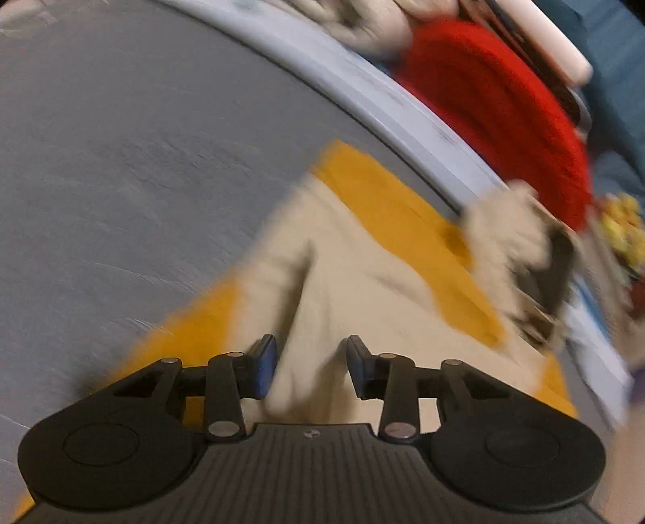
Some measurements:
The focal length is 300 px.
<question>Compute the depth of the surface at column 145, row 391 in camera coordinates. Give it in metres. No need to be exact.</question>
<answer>0.08</answer>
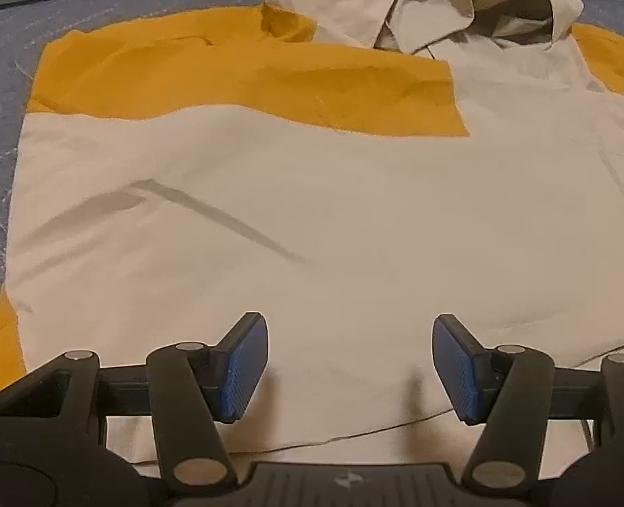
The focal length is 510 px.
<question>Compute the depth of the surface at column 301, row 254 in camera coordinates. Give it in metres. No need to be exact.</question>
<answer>0.25</answer>
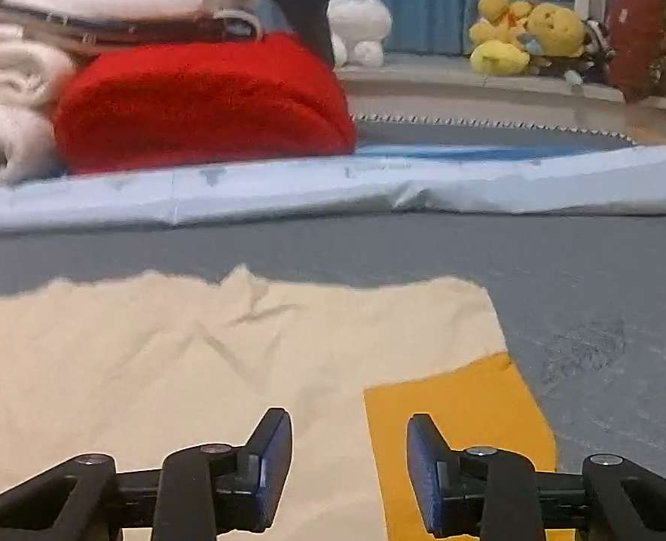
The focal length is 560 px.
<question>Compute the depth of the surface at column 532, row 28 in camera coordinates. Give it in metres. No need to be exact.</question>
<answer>1.44</answer>
